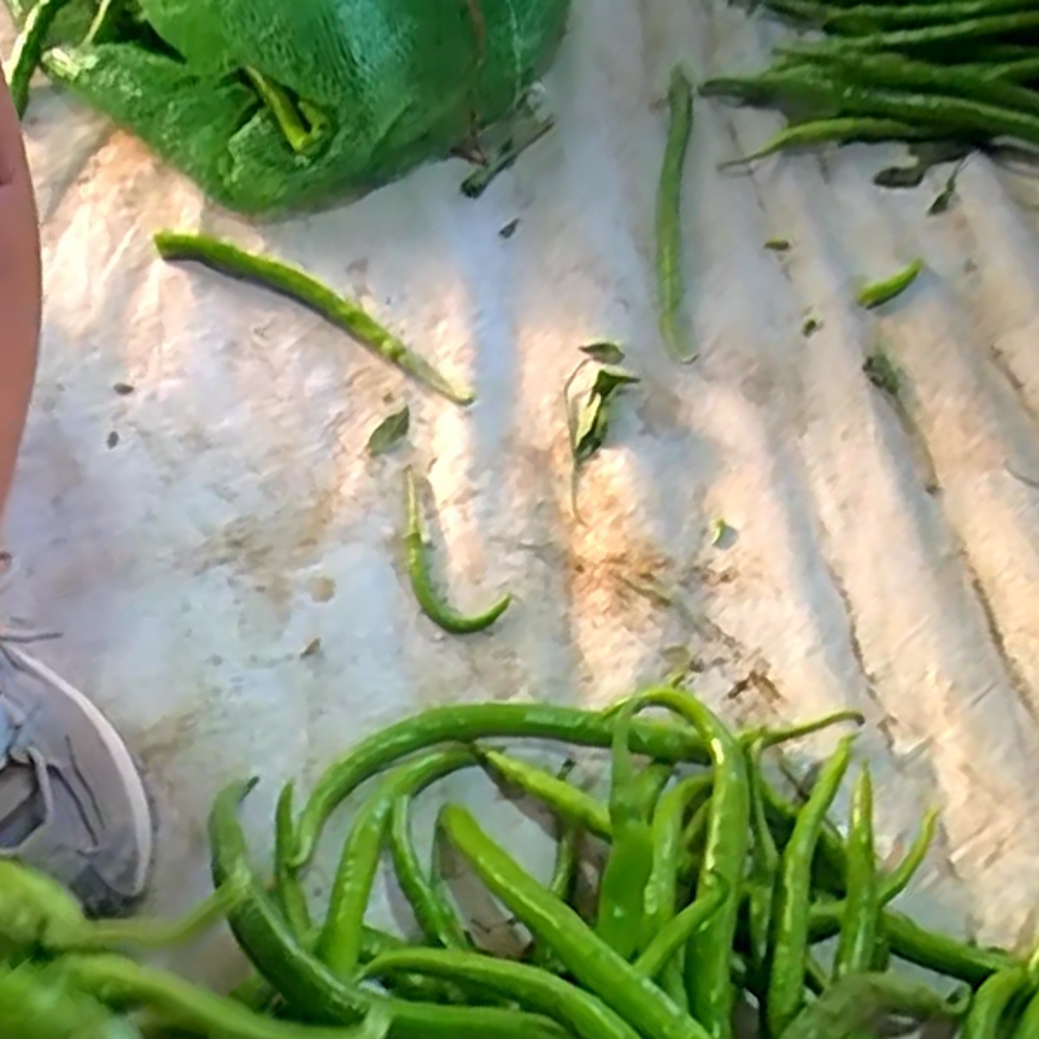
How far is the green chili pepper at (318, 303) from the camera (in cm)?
62.9
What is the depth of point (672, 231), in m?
0.691
